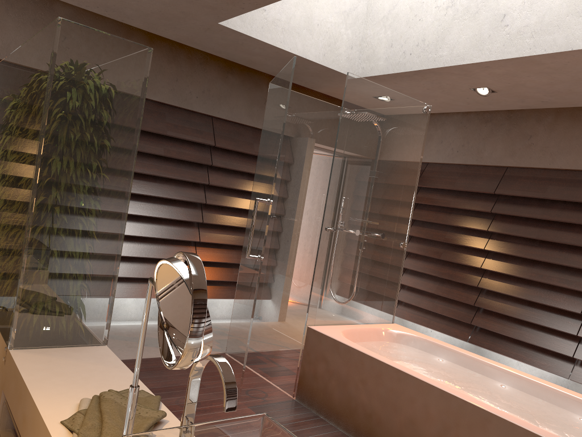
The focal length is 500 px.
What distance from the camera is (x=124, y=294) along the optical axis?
4558 mm

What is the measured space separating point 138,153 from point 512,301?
12.3 ft

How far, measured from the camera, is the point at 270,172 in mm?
3333

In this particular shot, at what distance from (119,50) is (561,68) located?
2.96m

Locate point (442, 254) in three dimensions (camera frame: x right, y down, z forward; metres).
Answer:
(1.63, 0.38, 5.43)

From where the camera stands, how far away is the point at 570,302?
438 cm

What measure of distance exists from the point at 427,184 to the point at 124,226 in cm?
429

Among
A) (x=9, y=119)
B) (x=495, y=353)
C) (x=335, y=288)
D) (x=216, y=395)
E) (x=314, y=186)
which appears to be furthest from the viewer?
(x=495, y=353)

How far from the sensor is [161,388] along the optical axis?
3.19 m

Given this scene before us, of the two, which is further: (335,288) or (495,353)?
(495,353)

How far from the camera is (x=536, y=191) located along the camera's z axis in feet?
15.5

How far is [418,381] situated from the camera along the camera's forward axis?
2.63m

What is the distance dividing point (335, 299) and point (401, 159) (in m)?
1.15

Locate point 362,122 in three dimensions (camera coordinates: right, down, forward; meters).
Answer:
(0.49, -0.66, 3.44)

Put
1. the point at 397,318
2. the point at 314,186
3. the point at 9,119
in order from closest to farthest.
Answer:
the point at 9,119 < the point at 314,186 < the point at 397,318

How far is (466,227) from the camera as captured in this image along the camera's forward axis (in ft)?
17.1

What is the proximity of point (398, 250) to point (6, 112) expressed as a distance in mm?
2717

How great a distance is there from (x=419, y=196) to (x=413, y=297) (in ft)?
3.78

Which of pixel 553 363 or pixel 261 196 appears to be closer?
pixel 261 196

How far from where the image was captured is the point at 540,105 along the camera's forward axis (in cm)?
447

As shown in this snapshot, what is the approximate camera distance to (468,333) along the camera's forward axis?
512 centimetres

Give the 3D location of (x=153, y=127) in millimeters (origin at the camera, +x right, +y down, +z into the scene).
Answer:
(-1233, -814, 4527)
